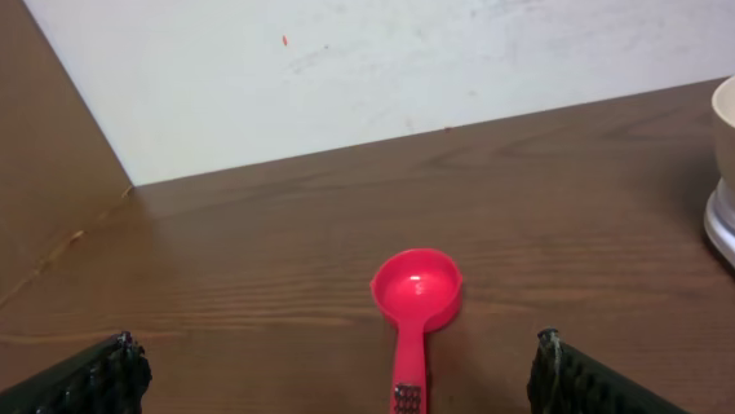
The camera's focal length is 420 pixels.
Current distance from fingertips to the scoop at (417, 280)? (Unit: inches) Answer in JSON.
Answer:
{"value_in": 9.5}
